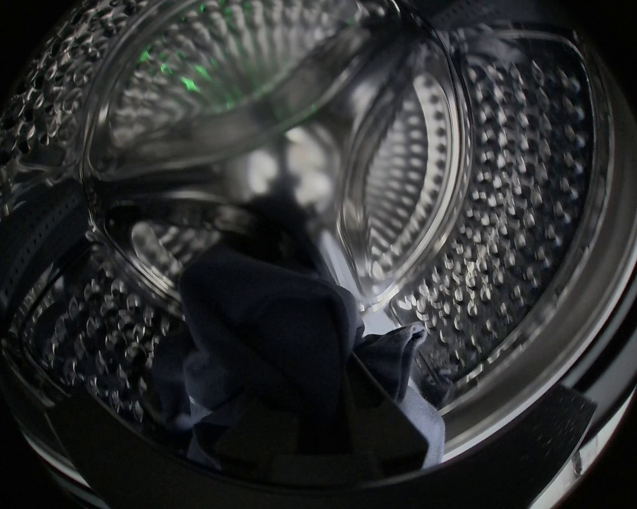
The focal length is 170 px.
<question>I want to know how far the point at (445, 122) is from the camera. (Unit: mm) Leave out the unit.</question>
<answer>182</answer>
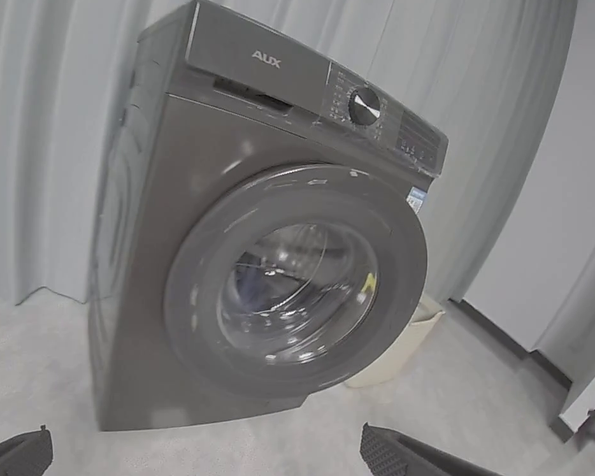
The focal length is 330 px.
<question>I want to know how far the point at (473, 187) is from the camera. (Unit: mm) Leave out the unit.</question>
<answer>1983</answer>
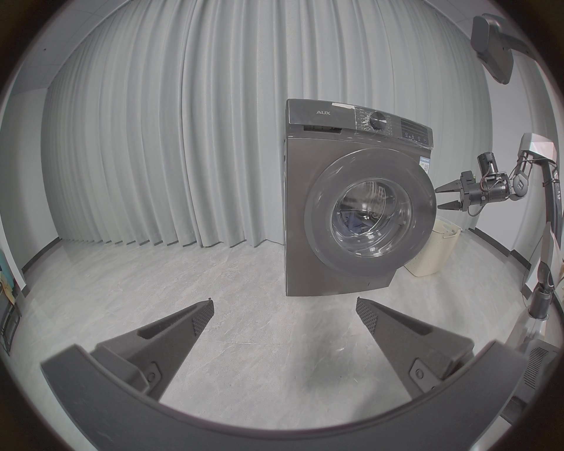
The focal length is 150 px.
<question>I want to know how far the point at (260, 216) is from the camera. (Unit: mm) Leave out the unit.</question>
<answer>1108</answer>
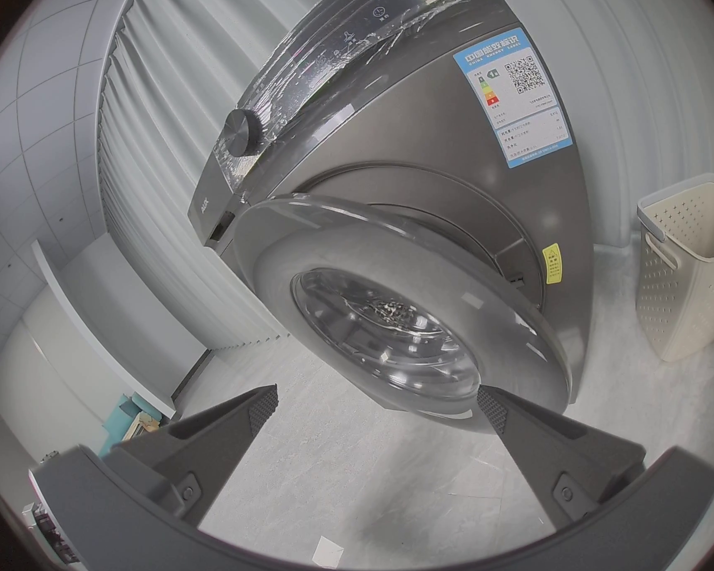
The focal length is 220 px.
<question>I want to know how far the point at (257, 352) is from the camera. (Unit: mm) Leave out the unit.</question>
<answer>2043</answer>
